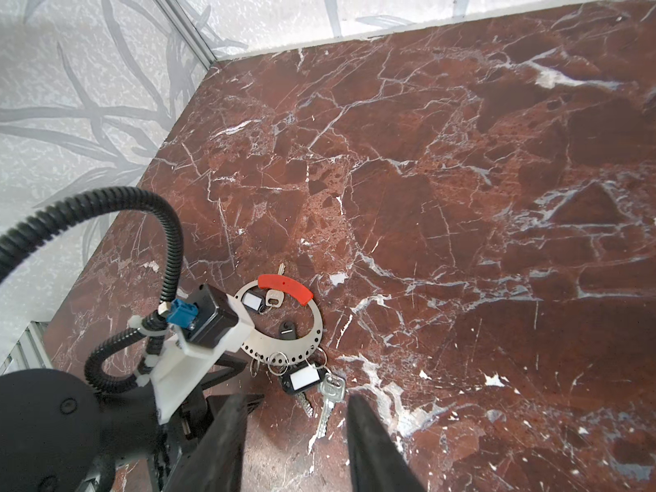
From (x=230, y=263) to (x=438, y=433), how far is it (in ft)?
0.978

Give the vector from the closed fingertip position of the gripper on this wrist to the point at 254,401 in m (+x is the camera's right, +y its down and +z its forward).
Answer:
(-0.063, 0.099, 0.184)

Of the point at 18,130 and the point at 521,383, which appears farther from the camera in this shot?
the point at 18,130

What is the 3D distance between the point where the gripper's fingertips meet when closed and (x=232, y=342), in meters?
0.119

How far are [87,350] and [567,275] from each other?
0.643 meters

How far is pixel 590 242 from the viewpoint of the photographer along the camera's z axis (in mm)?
253

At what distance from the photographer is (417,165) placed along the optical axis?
0.338m

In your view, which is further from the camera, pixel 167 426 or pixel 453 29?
pixel 453 29

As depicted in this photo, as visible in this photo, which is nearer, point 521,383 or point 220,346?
point 220,346

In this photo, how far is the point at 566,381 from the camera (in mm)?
223

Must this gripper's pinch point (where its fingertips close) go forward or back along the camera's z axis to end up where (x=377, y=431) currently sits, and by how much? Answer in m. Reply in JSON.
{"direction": "back", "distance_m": 0.019}

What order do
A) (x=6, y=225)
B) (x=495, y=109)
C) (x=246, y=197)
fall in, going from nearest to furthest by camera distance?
1. (x=495, y=109)
2. (x=246, y=197)
3. (x=6, y=225)

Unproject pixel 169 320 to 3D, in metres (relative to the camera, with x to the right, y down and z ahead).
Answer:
(-0.109, 0.048, 0.177)

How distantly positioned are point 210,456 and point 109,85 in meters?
0.767

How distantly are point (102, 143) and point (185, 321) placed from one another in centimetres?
62.2

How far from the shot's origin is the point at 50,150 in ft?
1.630

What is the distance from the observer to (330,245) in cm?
33.6

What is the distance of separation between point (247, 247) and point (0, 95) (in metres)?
0.534

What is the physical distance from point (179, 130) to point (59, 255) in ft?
1.237

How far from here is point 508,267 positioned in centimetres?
26.4

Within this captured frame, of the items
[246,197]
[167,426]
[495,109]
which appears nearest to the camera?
[167,426]

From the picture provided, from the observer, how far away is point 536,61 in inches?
13.29

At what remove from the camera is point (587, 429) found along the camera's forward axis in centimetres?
21.0

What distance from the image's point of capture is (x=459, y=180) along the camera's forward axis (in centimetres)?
31.3

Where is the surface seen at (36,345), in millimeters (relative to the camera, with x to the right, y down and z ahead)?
(-592, 190, 486)

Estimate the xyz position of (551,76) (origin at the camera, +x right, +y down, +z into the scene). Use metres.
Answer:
(0.229, -0.166, 0.324)

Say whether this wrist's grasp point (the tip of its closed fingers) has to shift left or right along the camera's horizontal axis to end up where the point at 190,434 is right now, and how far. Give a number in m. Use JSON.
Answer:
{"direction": "left", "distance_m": 0.090}
